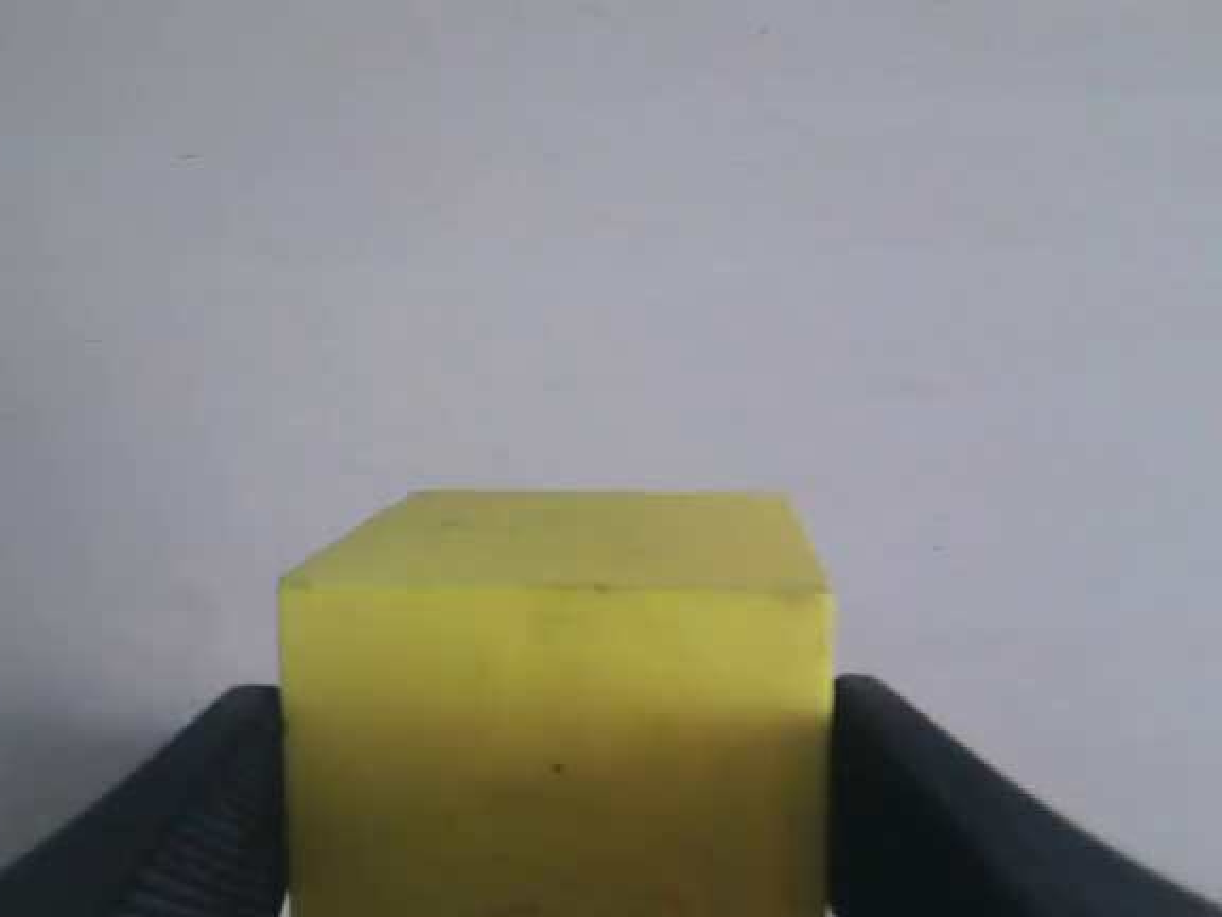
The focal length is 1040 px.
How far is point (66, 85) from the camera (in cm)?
37.2
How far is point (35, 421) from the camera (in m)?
0.368
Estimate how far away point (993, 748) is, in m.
0.301
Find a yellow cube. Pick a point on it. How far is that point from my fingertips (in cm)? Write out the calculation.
Where the fingertips would meet: at (553, 762), depth ~ 12.0 cm
Yellow cube: at (559, 699), depth ~ 10.1 cm
Forward = object depth - fingertip depth = 10.1 - 12.0 = -1.9 cm
Right of the fingertips ~ 0.0 cm
Down from the fingertips ~ -1.1 cm
Distance = sqrt(forward**2 + right**2 + down**2) = sqrt((-1.9)**2 + 0.0**2 + (-1.1)**2) = 2.2 cm
